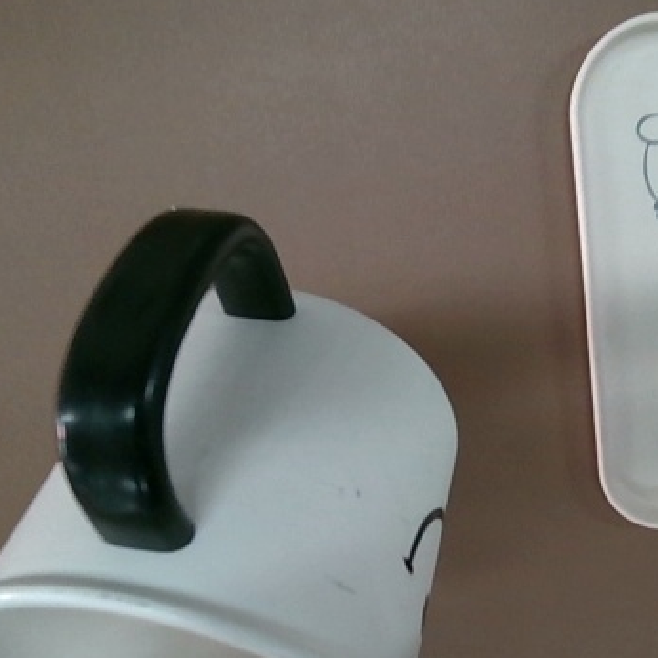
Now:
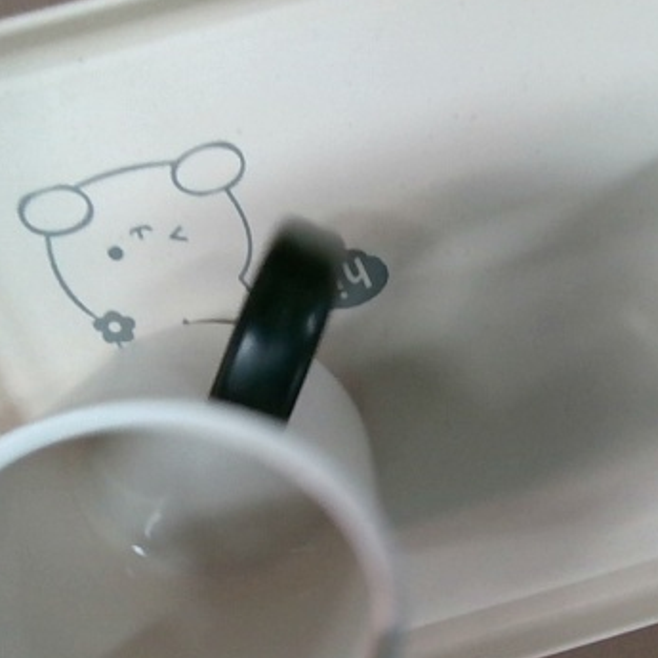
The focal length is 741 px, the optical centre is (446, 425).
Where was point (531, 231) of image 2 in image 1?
out of view
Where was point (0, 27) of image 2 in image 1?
out of view
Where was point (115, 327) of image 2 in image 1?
out of view
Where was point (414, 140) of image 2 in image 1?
out of view
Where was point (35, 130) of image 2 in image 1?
out of view
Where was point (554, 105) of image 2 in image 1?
out of view
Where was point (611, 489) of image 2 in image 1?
out of view
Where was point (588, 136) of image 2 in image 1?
out of view
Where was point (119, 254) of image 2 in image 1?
out of view
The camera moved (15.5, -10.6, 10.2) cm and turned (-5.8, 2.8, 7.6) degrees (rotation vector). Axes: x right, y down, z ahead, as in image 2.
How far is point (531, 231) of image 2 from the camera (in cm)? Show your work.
In image 1: out of view, so can't triangulate
Depth ~ 20.9 cm
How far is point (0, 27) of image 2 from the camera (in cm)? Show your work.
In image 1: out of view, so can't triangulate
Depth ~ 16.9 cm
